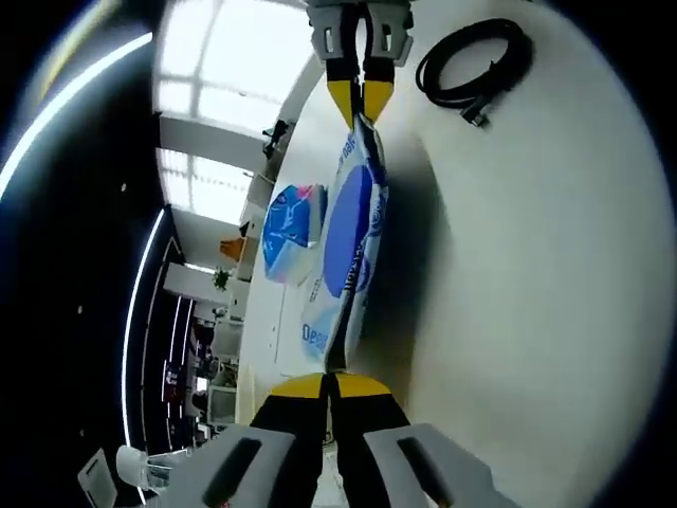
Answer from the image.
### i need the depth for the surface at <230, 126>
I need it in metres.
Its depth is about 2.24 m.

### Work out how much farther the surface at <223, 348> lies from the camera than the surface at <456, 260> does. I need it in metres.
The surface at <223, 348> sits 2.29 m further back.

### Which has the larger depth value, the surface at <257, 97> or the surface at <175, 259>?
I think the surface at <175, 259>.

